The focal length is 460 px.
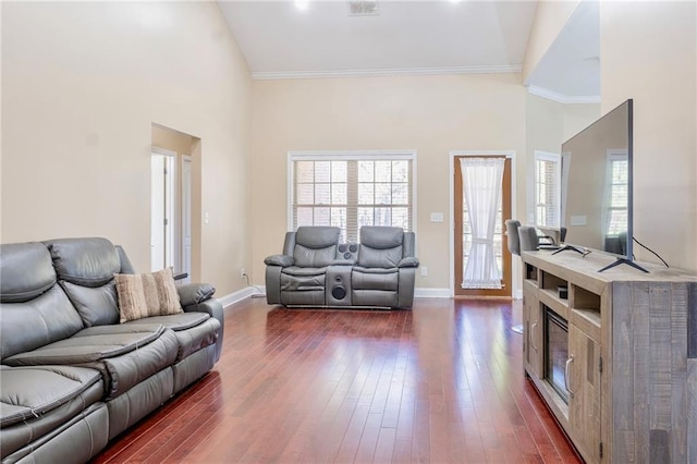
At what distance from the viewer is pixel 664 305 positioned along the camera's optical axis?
1.70 metres

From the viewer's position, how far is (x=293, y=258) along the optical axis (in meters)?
6.23

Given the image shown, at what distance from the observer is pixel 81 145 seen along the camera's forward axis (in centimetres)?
344

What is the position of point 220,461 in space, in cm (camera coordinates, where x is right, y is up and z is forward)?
(-58, -104, 209)

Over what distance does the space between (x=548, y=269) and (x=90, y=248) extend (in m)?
2.86

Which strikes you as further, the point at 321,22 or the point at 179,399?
the point at 321,22

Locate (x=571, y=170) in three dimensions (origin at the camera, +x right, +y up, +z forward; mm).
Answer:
(1446, 400, 2980)

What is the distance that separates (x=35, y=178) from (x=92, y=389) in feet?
5.63

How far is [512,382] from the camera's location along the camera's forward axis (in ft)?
10.2

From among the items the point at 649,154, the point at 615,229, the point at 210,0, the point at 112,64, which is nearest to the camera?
the point at 615,229

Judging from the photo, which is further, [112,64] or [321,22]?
[321,22]

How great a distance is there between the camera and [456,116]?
6.57 metres

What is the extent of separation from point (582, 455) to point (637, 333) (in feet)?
2.28

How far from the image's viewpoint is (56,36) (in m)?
3.18

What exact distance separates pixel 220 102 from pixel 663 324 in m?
5.34

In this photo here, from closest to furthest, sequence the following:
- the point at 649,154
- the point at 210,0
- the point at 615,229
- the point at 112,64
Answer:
the point at 615,229 → the point at 649,154 → the point at 112,64 → the point at 210,0

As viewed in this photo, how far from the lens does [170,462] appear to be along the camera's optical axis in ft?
6.85

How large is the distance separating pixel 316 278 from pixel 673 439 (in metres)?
4.35

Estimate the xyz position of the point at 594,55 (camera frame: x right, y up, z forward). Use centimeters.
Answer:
(283, 204, 530)

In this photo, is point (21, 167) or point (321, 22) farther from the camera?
point (321, 22)

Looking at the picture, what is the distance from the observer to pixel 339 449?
7.22ft

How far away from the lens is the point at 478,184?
21.4 feet

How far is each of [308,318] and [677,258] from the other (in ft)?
12.2
